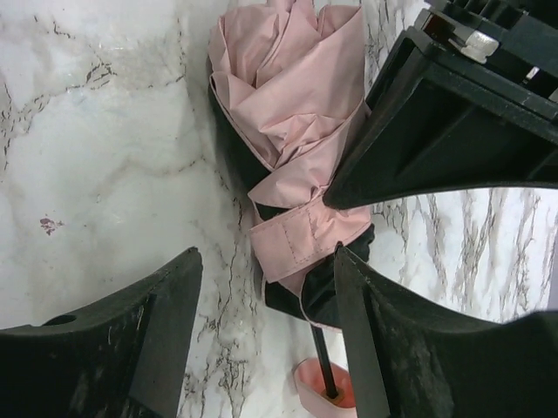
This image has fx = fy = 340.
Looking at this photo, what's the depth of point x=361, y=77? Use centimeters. It's roughly 15.4 cm from the lens.
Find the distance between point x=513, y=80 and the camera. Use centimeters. Maybe 11.7 cm.
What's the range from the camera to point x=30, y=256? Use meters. About 0.141 m.
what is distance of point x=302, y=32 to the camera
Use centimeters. That's 14.5 cm.
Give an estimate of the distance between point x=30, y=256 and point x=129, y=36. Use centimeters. Around 10.6 cm, point to point.
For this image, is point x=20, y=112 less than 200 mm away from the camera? Yes.
